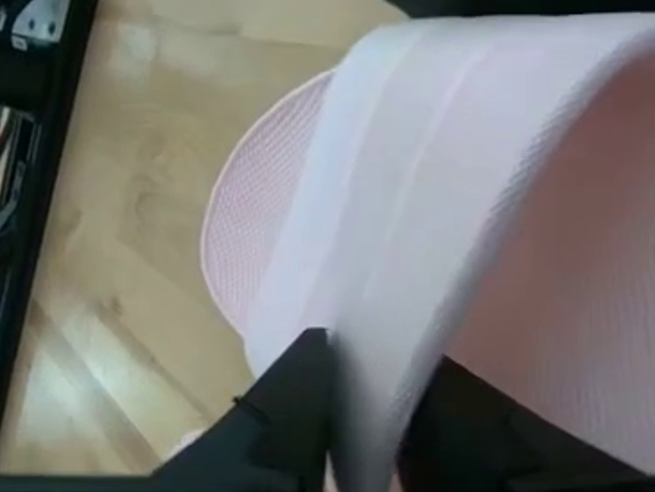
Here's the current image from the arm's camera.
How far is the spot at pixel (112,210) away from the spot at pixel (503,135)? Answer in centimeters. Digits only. 34.5
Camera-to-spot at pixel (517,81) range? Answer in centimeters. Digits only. 8.6
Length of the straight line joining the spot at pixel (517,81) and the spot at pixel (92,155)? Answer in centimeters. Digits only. 38.7
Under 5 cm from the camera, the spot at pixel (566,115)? no
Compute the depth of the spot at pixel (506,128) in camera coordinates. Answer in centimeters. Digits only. 8.3
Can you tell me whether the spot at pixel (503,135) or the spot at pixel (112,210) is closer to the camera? spot at pixel (503,135)
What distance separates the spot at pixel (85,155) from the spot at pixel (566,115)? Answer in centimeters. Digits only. 40.7
